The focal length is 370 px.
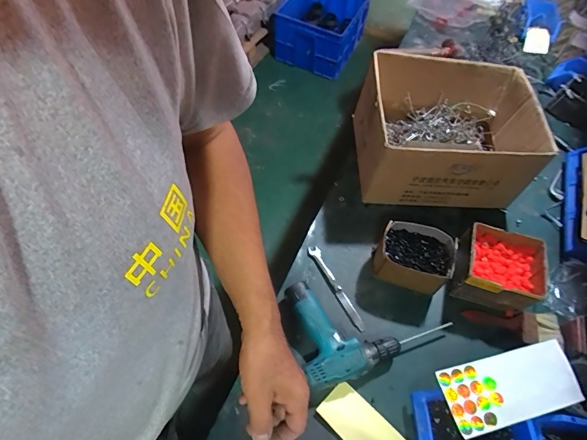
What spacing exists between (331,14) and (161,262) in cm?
272.4

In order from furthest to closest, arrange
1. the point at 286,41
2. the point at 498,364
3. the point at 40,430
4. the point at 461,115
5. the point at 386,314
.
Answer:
the point at 286,41 > the point at 461,115 > the point at 386,314 > the point at 498,364 > the point at 40,430

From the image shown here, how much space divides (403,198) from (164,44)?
0.71 meters

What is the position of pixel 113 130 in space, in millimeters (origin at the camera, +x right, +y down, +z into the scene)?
(-94, -47, 205)

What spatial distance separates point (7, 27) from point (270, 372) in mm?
347

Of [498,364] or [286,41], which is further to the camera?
[286,41]

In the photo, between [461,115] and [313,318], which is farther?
[461,115]

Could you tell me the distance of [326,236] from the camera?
828mm

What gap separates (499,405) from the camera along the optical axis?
0.57 meters

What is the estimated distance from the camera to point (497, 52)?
1.20 metres

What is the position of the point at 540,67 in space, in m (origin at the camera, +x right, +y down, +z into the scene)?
(0.834, -0.511, 1.225)

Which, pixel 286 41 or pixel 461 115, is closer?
pixel 461 115

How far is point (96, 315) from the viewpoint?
0.22 meters

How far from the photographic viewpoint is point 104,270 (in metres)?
0.21

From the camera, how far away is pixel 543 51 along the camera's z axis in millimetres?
1226

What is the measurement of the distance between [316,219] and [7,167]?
72.2 centimetres

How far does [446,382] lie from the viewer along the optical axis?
0.58m

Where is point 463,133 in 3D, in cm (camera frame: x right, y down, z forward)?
(40.6, -20.5, 87.0)

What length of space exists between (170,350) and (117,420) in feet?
0.21

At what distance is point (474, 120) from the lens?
934 mm

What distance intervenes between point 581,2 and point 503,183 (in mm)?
1039

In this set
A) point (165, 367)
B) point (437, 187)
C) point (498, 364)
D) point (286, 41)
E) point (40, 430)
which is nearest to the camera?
point (40, 430)

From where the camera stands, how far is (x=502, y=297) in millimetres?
699
